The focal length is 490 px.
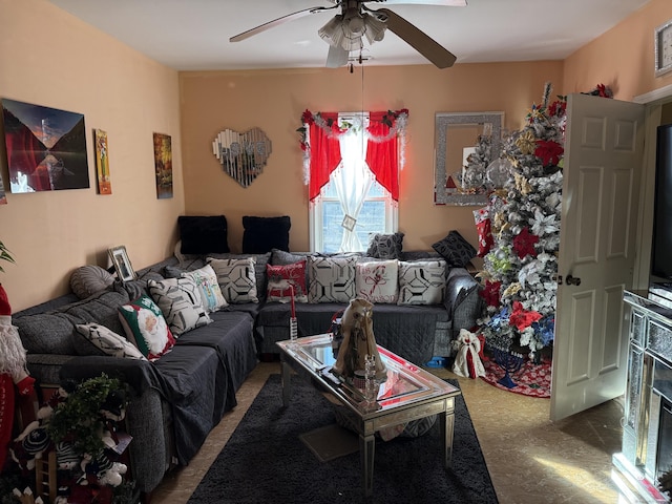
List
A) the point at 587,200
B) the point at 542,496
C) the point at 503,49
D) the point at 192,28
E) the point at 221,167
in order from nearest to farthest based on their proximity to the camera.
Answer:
the point at 542,496 → the point at 587,200 → the point at 192,28 → the point at 503,49 → the point at 221,167

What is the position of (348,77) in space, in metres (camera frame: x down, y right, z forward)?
(-1.69, 0.12, 4.70)

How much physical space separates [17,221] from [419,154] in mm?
3378

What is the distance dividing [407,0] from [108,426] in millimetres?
2358

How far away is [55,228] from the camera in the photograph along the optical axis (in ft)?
10.1

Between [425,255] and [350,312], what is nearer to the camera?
[350,312]

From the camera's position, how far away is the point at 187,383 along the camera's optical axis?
2688 mm

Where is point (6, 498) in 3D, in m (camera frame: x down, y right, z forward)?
(1.08, -1.44, 2.13)

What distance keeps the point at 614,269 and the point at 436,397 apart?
160 centimetres

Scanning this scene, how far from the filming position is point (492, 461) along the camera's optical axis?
2.67 m

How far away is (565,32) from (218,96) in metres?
3.12

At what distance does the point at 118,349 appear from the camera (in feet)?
8.25

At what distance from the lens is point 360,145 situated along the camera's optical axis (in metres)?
4.77

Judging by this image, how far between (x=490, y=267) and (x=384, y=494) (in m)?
2.15

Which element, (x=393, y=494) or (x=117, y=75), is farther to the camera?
(x=117, y=75)

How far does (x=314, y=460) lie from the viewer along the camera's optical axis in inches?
106

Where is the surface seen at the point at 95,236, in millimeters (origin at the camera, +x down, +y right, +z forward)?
(-110, -1738, 3514)

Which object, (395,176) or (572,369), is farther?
(395,176)

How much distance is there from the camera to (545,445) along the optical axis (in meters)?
2.82

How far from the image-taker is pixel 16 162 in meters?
2.74

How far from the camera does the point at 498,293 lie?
389 centimetres

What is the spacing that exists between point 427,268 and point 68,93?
2989 millimetres

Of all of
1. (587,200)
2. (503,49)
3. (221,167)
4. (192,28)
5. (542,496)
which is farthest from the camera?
(221,167)
